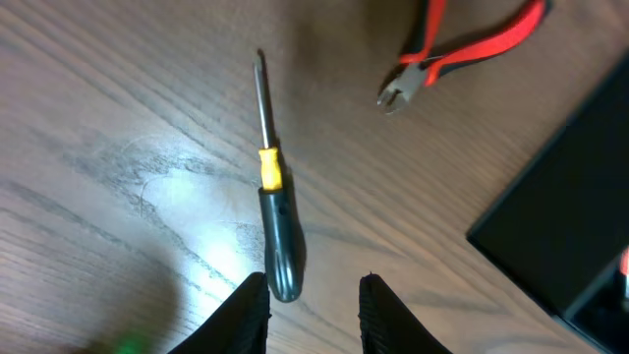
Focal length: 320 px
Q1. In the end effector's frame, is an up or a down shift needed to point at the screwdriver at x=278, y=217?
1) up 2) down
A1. 2)

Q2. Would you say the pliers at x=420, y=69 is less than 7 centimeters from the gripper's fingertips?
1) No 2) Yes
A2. 1)

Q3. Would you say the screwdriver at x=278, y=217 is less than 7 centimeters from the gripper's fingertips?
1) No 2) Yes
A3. 1)

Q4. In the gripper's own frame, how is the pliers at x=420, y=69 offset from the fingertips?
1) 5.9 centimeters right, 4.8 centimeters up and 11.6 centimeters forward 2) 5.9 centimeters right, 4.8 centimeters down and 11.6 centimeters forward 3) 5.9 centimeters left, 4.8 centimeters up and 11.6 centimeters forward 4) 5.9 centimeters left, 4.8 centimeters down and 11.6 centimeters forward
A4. 1)

